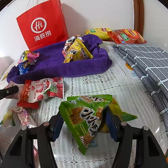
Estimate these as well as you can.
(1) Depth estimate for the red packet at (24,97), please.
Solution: 5.2 in
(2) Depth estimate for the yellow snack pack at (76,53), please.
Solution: 6.9 in
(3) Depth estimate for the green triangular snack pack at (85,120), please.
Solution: 3.5 in
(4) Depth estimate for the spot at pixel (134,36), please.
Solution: 10.4 in
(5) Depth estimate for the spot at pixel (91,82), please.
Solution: 6.5 in
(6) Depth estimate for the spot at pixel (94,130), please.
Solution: 3.4 in
